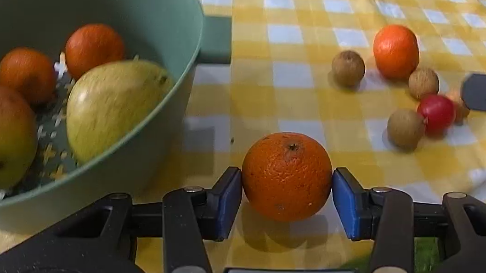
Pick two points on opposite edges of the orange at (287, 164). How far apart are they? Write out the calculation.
Physical span ≈ 3.9 cm
Opposite edges: (287, 132), (287, 222)
Span in pixels = 222 - 132 = 90 px
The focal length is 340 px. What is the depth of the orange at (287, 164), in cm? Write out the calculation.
Distance = focal length · physical span / span in pixels = 340 · 3.9 / 90 = 14.7 cm
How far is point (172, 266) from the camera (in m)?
0.062
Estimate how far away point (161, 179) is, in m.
0.188
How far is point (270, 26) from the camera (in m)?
0.310
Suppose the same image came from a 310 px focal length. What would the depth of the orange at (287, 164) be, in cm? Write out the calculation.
Distance = focal length · physical span / span in pixels = 310 · 3.9 / 90 = 13.4 cm
